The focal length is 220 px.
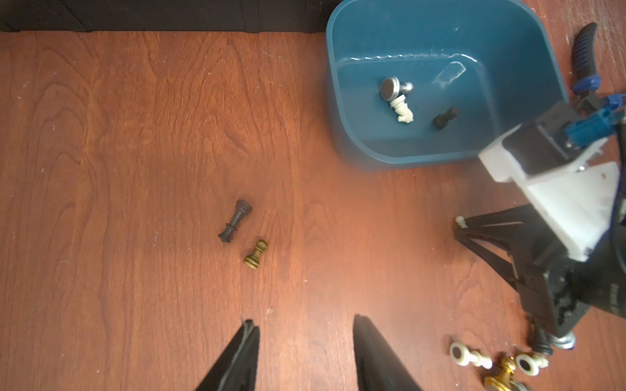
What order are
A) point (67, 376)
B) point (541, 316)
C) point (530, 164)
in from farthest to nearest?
point (67, 376) → point (541, 316) → point (530, 164)

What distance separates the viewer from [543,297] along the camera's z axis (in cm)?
16.1

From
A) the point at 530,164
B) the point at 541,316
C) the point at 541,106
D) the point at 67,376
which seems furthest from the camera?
the point at 541,106

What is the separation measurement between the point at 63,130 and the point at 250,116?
0.190 meters

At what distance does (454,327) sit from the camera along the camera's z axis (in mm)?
244

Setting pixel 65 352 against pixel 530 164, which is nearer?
pixel 530 164

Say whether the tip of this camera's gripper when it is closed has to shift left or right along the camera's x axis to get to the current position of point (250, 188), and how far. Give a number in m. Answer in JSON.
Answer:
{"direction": "left", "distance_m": 0.064}

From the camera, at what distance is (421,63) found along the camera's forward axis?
287mm

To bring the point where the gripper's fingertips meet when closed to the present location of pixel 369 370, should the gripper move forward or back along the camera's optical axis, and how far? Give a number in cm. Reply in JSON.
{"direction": "back", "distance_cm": 2.2}

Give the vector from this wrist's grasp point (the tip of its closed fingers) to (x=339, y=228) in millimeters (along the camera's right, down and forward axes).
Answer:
(34, -18, 149)

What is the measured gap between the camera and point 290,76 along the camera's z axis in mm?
265

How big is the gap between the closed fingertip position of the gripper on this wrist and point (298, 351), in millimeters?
155

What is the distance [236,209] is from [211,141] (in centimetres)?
8.0

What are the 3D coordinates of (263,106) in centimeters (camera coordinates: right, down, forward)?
(-5.4, -10.0, 25.5)

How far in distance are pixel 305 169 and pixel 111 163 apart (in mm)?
202

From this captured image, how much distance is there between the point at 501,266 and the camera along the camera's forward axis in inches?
8.26

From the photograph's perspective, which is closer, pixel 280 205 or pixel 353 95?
pixel 280 205

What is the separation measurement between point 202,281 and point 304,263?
4.03 inches

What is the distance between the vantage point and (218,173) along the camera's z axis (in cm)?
23.7

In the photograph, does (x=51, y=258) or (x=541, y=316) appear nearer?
(x=541, y=316)

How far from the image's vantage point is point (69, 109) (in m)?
0.230

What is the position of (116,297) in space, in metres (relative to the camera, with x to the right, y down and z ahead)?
(-0.183, 0.089, 0.207)

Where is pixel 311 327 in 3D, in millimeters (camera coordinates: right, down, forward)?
(2, 124, 224)

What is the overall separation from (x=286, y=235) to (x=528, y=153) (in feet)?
0.671

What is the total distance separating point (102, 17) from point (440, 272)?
0.448 metres

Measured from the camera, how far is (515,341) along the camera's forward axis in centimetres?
24.6

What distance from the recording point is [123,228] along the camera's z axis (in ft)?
0.713
